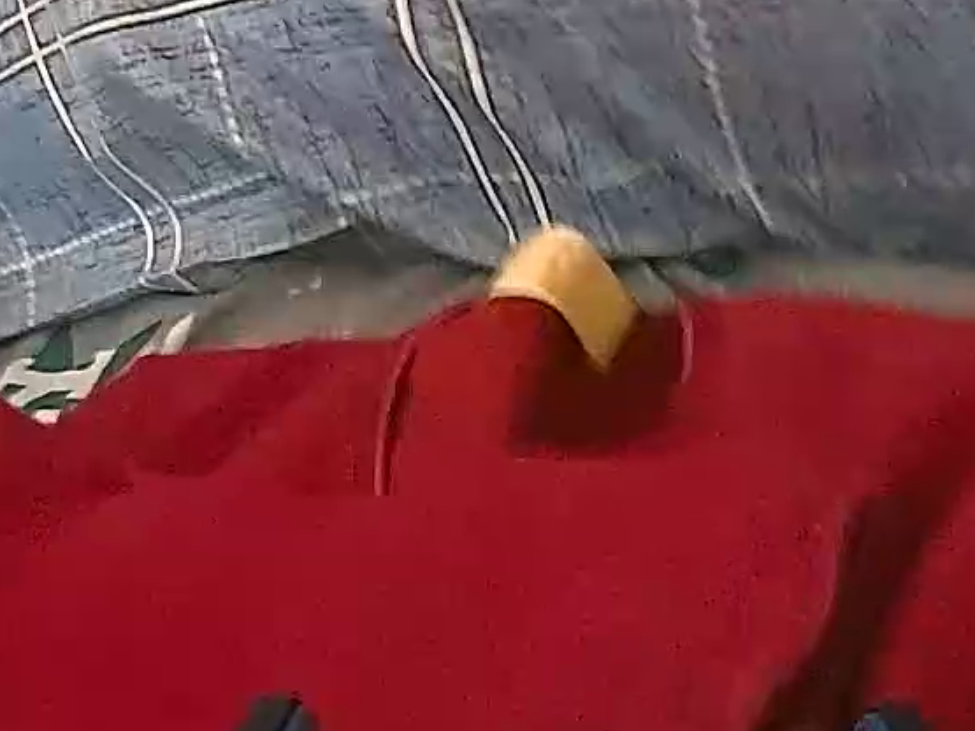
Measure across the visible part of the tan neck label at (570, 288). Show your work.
Physical size ≈ 3.1 cm
Edges: (513, 248), (631, 331)
Size in pixels = √((631 - 513)² + (331 - 248)²) = 144 px
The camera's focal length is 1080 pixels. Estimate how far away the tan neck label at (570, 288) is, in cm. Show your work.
Depth = focal length × physical size / size in pixels = 1080 × 3.1 / 144 = 23.2 cm
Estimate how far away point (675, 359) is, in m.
0.23
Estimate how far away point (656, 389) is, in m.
0.23
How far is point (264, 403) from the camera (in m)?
0.26
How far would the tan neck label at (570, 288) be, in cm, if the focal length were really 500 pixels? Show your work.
Depth = focal length × physical size / size in pixels = 500 × 3.1 / 144 = 10.8 cm
